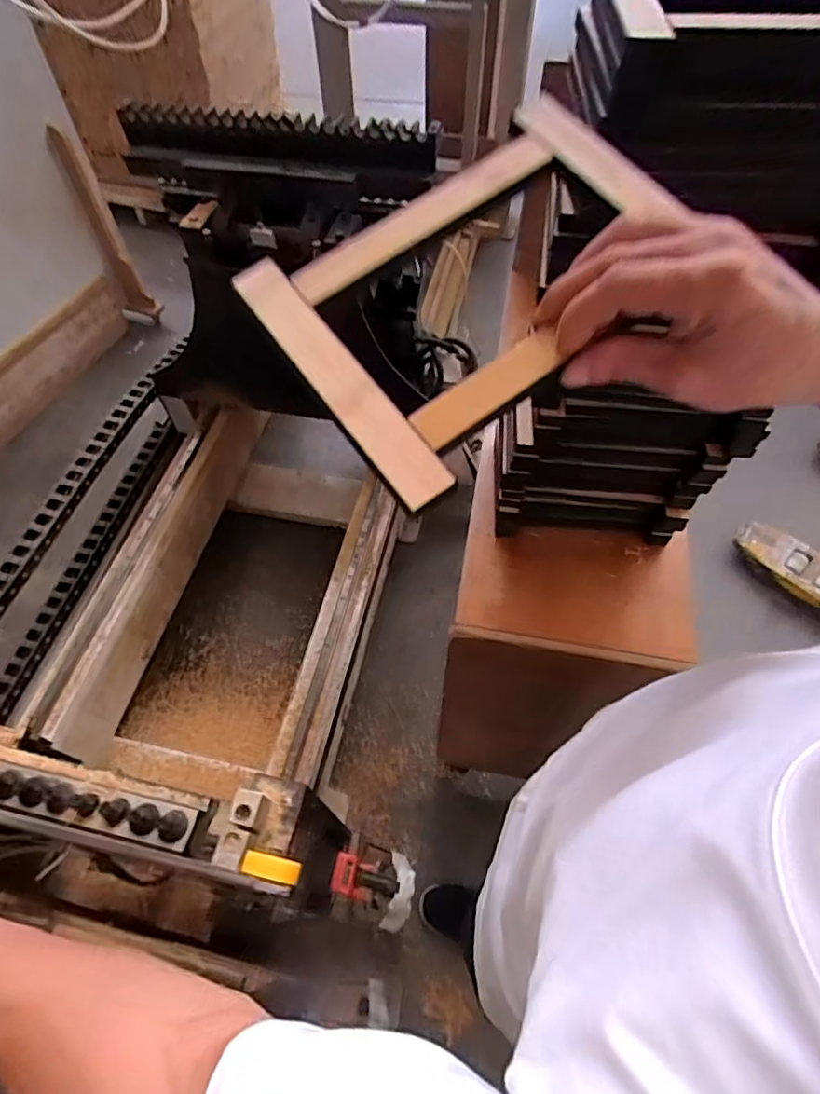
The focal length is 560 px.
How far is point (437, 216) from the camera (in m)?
0.30
